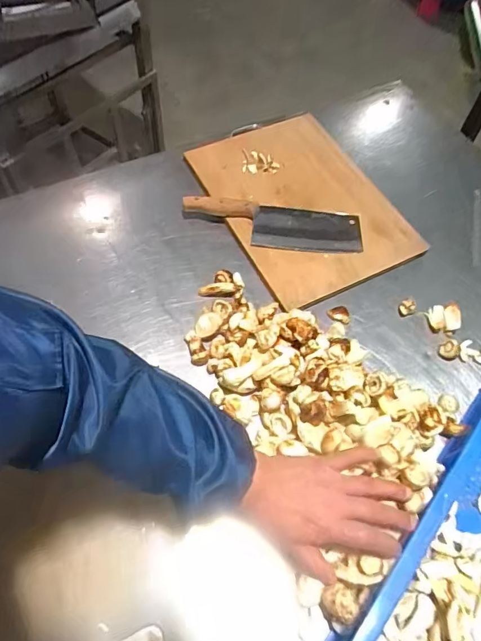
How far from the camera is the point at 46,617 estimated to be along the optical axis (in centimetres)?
46.3

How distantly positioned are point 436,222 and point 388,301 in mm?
199

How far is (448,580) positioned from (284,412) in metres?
0.255

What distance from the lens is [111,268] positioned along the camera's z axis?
70.3 cm

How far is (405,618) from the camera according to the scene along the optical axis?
46.2cm

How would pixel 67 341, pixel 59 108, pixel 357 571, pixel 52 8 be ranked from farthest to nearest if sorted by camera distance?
pixel 59 108 → pixel 52 8 → pixel 357 571 → pixel 67 341

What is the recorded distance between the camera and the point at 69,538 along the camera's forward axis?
1.624 feet

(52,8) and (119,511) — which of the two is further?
(52,8)

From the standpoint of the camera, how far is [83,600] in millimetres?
472

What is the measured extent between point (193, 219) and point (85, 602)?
55.2 cm

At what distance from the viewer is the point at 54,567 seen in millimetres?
482

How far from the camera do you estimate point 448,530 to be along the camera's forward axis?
520 millimetres

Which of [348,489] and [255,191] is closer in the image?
[348,489]

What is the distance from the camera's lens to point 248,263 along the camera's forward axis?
0.706m

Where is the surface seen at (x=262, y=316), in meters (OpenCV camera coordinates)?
(0.032, -0.005, 0.643)

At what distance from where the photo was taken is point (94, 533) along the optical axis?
500 millimetres

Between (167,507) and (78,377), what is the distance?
0.300 m

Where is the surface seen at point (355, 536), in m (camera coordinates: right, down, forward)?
(0.110, 0.206, 0.418)

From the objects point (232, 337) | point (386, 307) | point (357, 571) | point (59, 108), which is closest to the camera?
point (357, 571)

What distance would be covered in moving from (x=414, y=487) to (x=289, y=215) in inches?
18.16

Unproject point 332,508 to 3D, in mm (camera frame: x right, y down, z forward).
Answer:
(91, 186, 433)

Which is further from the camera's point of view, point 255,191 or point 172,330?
point 255,191
